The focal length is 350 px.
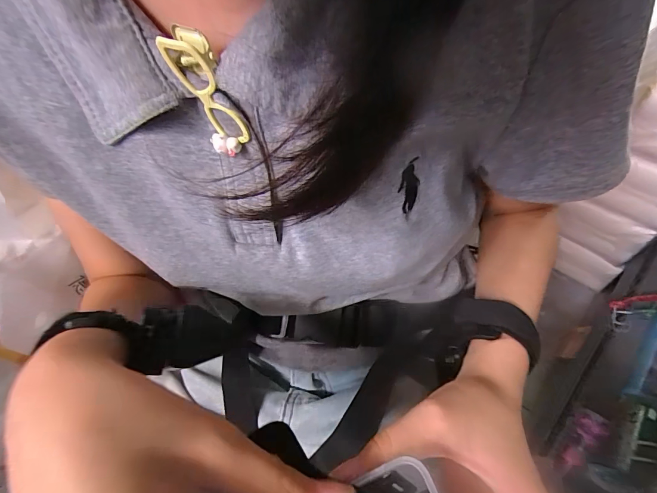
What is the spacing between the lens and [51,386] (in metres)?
0.130

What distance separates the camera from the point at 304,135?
15.6 centimetres

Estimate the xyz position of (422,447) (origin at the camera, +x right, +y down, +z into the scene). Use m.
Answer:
(0.043, 0.091, 0.156)

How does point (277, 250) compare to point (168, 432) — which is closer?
point (168, 432)

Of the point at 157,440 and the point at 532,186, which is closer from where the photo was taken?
the point at 157,440

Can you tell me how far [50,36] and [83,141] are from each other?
0.163 feet

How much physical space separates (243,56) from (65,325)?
15.7cm

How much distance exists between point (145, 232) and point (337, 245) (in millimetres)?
122

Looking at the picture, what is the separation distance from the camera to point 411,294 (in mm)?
285

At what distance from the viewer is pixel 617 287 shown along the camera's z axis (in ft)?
2.356

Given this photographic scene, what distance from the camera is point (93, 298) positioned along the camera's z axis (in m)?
0.289

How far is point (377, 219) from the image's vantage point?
194 millimetres

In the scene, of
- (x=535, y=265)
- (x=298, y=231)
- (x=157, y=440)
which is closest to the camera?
(x=157, y=440)

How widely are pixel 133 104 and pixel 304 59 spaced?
0.084m

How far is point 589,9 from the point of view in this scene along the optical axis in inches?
5.63

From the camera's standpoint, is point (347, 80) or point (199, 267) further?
point (199, 267)

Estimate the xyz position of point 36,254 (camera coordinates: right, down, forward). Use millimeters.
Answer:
(-313, 8, 368)

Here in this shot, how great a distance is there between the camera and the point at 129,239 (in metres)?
0.235

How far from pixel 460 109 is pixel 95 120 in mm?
184

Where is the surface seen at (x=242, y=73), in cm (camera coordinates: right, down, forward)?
(-3.3, -6.7, 13.6)

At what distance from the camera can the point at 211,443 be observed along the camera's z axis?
0.120 metres

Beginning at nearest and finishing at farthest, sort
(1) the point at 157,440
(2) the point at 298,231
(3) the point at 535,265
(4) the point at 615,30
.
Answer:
(1) the point at 157,440 → (4) the point at 615,30 → (2) the point at 298,231 → (3) the point at 535,265

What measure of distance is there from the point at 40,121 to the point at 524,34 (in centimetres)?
24.1
